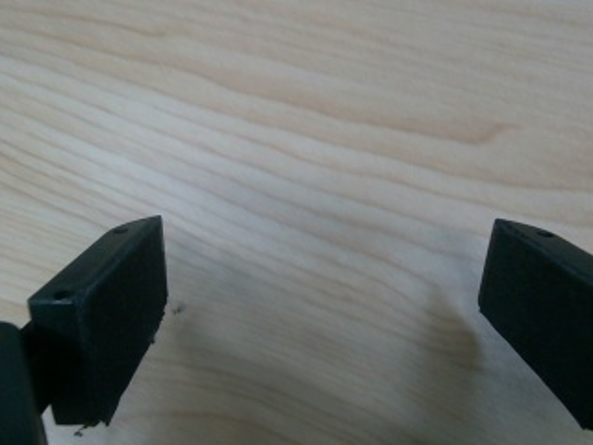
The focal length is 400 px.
Q1. Are the camera and pixel [164, 332] separated by more than 7 cm? Answer yes or no.
A1. yes

Q2. Depth reading at pixel [567, 382]?
A2. roughly 7.2 cm

Q3. Measure pixel [164, 332] to pixel [562, 355], straight line.
A3. roughly 8.9 cm

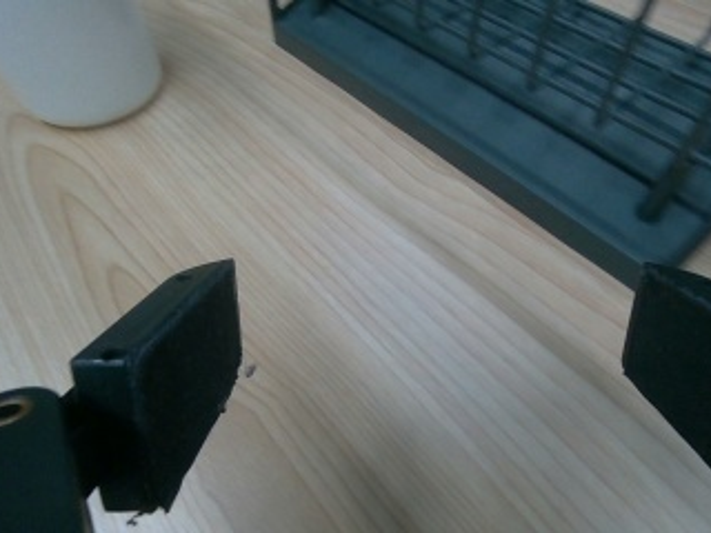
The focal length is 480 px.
Q4. Are the camera and pixel [107, 471] separated by more than 9 cm? Answer yes or no.
A4. no

Q5. Depth reading at pixel [325, 327]?
A5. roughly 16.7 cm

Q6. Measure pixel [107, 471] to pixel [645, 463], straight line.
A6. roughly 14.0 cm

